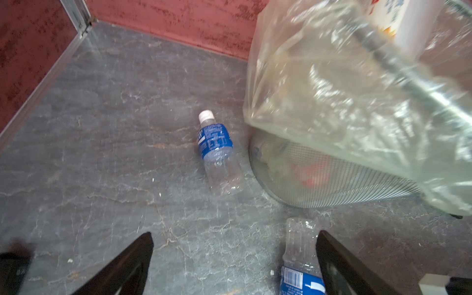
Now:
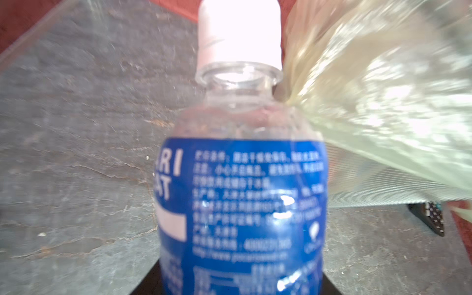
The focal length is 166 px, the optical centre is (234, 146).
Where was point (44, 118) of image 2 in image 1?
[61, 158]
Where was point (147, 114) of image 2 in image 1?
[149, 139]
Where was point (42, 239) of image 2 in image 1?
[71, 265]
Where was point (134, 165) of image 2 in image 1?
[142, 188]
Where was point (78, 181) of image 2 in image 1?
[95, 210]
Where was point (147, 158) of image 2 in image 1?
[153, 180]
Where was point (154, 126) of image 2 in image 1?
[157, 150]
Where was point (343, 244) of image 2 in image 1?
[350, 238]
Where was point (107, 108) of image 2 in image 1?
[113, 139]
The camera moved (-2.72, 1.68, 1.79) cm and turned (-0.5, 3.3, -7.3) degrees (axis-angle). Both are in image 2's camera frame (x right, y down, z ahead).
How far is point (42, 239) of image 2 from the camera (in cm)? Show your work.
Match in image 1: (71, 265)
Lens distortion: small, but non-square pixels can throw off triangulation
Depth by eye ≈ 20.0 cm
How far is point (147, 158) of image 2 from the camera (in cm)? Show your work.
Match in image 1: (153, 180)
Lens distortion: small
Corrected for the turn = (153, 180) rotated by (0.5, -3.3, 7.3) degrees = (137, 168)
Shift in x = 137 − 147 = -10 px
Pixels from centre = 137 − 234 = -97 px
Depth = (focal length × move right − pixels from centre × move ahead) / shift = (166 × (-2.72) − (-97) × 1.79) / (-10) = (-451.52 − (-173.63)) / (-10) = -277.89 / (-10) = 27.8 cm
